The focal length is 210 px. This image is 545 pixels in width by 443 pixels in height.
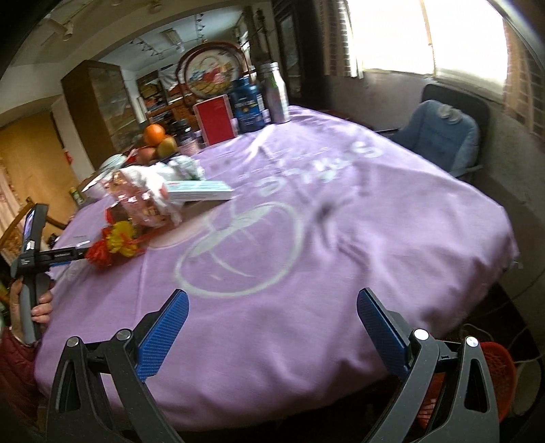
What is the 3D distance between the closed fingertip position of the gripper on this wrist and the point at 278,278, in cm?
6.4

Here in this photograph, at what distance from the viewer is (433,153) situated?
740 mm

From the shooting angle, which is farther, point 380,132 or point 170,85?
point 170,85

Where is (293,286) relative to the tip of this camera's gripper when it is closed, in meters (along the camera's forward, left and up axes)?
(0.051, -0.016, -0.012)

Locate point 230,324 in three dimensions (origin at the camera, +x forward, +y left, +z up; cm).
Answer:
(15.9, 3.6, -7.7)

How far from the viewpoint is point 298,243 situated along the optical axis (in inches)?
8.65

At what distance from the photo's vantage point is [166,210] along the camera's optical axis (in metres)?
0.261

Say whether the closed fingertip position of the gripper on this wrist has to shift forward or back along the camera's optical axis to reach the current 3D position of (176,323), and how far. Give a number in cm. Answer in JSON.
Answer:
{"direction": "back", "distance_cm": 3.4}

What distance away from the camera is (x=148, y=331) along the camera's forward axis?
0.230 feet

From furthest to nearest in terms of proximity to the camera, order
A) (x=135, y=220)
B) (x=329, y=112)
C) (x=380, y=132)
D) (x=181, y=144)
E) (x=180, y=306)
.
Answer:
(x=329, y=112), (x=380, y=132), (x=181, y=144), (x=135, y=220), (x=180, y=306)

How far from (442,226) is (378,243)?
0.281 feet

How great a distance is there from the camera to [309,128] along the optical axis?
0.514m

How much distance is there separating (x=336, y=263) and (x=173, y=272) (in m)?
0.181

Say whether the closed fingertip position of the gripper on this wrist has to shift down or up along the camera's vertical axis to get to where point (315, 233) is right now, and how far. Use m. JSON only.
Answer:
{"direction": "up", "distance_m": 0.034}

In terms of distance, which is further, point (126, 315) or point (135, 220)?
point (135, 220)

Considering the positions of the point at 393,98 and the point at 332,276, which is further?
the point at 393,98

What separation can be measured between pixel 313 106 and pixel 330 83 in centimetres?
28.4

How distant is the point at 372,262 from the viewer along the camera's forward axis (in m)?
0.173

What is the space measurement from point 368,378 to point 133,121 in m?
3.737

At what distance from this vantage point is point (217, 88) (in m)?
0.586

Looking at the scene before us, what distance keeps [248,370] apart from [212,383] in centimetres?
3.1

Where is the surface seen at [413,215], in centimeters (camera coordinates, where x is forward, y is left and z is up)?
(20.4, -16.2, 1.8)

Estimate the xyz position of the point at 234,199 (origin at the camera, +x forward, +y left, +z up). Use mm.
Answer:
(313, 59, 49)

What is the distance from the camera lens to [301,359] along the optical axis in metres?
0.128

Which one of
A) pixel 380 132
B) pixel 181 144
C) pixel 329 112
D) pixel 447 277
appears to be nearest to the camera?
pixel 447 277

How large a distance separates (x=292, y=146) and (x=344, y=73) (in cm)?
105.4

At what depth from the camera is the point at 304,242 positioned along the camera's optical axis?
219 millimetres
